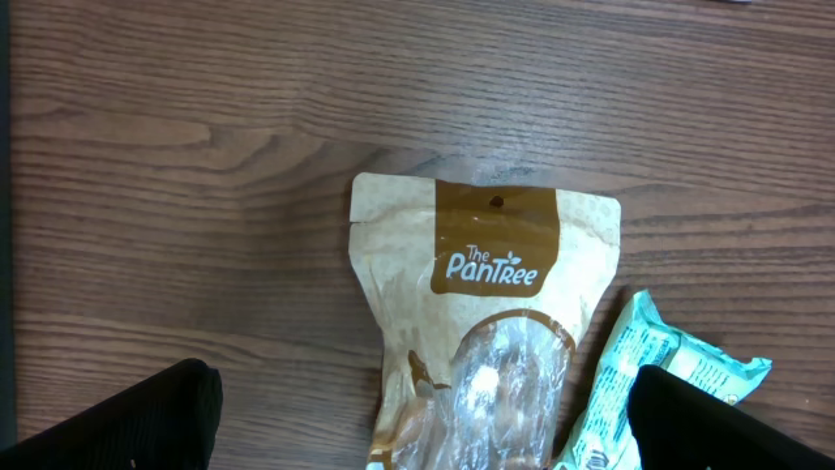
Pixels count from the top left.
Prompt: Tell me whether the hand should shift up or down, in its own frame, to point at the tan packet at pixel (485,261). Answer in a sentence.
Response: You'd move down.

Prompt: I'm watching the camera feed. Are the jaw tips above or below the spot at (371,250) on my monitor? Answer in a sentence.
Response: The jaw tips appear below the spot at (371,250) in the image.

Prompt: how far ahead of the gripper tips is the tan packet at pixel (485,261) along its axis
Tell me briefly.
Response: Looks like 120 mm.

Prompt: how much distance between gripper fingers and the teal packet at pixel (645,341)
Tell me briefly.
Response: 188 mm from the fingertips.

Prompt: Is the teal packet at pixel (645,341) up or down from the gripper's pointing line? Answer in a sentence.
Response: The gripper should go down.

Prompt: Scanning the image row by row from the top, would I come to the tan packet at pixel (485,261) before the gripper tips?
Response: Yes.

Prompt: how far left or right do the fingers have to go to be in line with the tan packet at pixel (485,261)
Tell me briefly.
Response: Maybe 35 mm to the right.

